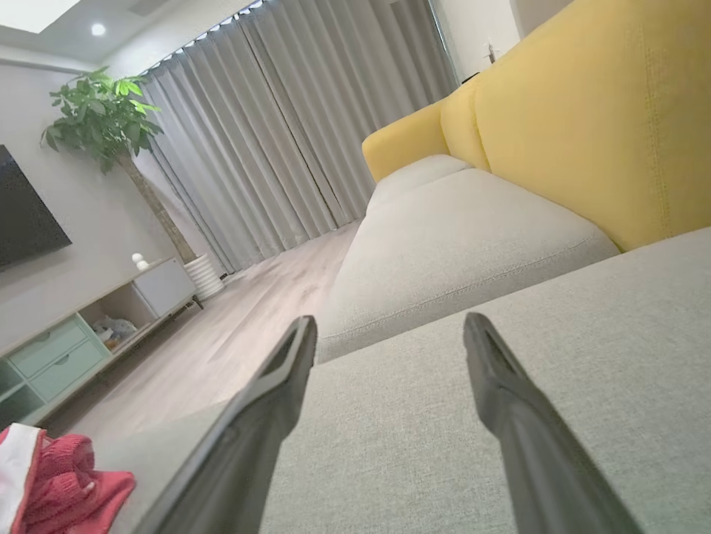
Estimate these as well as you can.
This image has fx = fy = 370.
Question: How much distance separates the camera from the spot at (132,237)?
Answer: 319.4 centimeters

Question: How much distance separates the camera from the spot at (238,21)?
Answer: 337.4 centimeters

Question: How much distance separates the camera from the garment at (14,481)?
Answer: 33.2 centimeters

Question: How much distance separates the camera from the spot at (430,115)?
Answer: 258.9 centimeters

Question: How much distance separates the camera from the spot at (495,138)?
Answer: 123.2 centimeters

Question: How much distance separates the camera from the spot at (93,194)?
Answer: 302.1 centimeters

